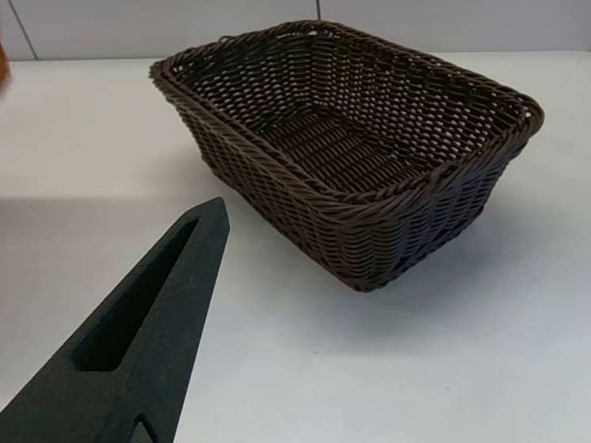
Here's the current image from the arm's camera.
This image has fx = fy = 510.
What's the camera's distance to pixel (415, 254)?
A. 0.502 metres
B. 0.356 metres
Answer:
B.
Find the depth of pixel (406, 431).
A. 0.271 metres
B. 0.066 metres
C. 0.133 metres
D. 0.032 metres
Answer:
A.
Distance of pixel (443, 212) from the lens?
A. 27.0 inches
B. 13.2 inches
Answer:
B.
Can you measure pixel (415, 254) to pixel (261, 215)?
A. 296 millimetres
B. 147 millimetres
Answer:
B.
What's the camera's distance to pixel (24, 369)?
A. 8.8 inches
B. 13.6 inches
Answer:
B.
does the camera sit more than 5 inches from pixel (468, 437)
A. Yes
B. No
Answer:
A.
